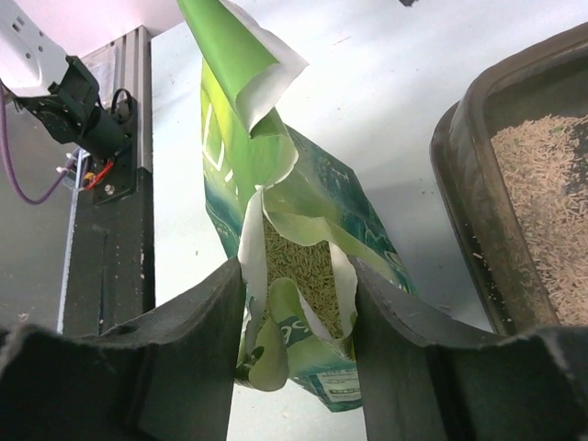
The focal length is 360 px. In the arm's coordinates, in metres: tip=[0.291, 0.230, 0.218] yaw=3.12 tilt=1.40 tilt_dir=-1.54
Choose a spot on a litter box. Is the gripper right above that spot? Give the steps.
Litter box: pixel (542, 82)
Going straight down, the gripper lands at: (295, 263)
Gap right in the image ≈ 0.181 m
Gap up in the image ≈ 0.196 m
Image right, in the arm's axes = (cos(yaw), sin(yaw)) = (cos(3.12), sin(3.12)) = (-1.000, 0.022)
Image up, in the arm's axes = (-sin(yaw), cos(yaw)) = (-0.022, -1.000)
Move = gap right × image right + gap up × image up = 0.181 × (-1.000, 0.022) + 0.196 × (-0.022, -1.000) = (-0.185, -0.192) m
Target = tip + move = (0.291, 0.230) + (-0.185, -0.192) = (0.106, 0.038) m
Distance to move = √((-0.185)² + (-0.192)²) = 0.267 m
Lined up (within 0.02 m)? 0.267 ≥ 0.02, so no
